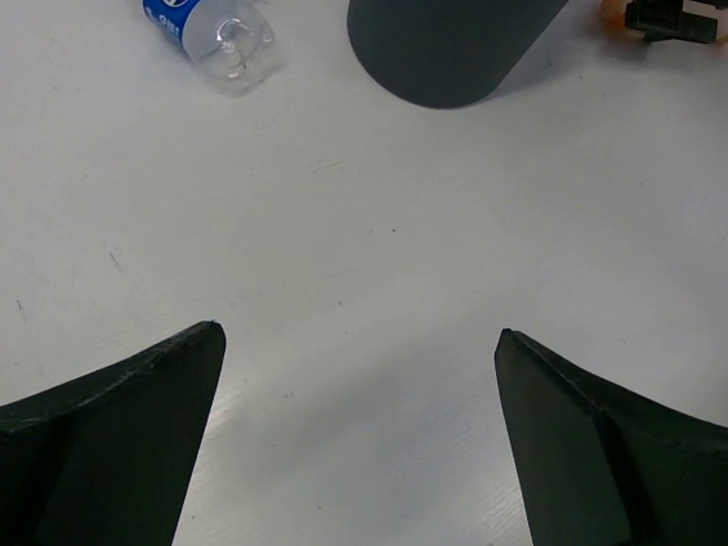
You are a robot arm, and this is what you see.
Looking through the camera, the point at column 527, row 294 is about 42 cm away.
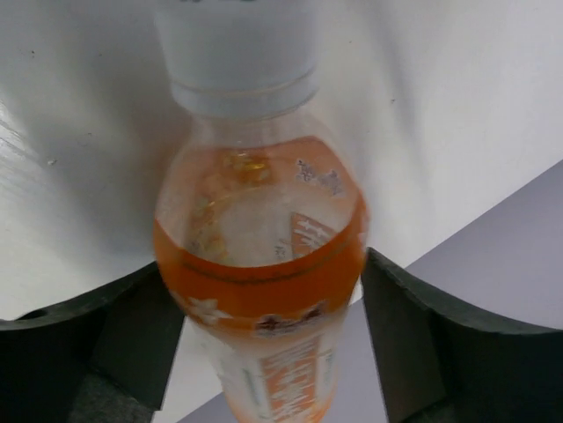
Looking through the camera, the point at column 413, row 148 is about 16 cm away.
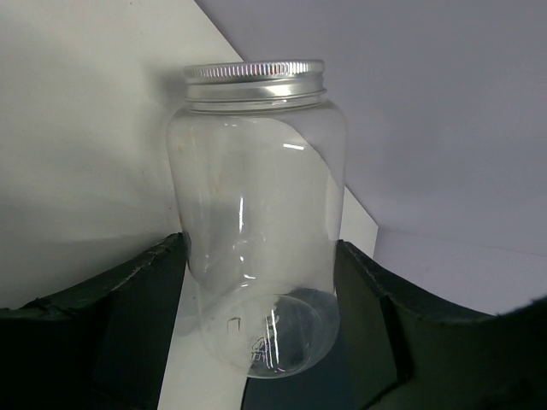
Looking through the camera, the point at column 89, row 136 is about 10 cm away.
